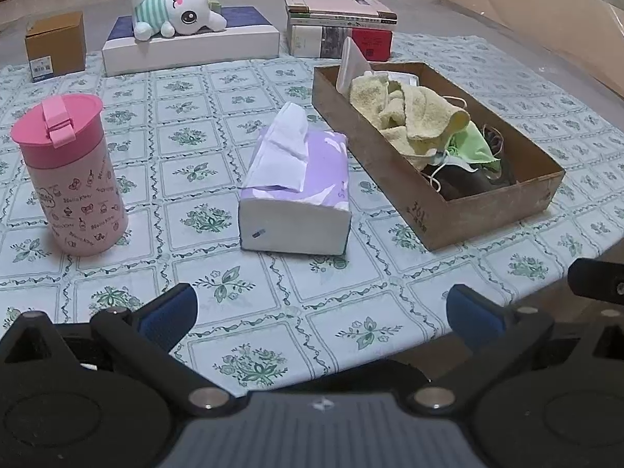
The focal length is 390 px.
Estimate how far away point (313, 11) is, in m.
0.738
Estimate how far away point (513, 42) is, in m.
1.318
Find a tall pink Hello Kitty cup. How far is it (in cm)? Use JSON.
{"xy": [61, 137], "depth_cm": 25.2}
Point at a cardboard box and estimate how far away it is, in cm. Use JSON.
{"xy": [55, 42], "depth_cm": 59.0}
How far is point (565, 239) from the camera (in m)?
0.401
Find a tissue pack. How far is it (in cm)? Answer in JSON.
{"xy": [276, 219], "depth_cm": 32.7}
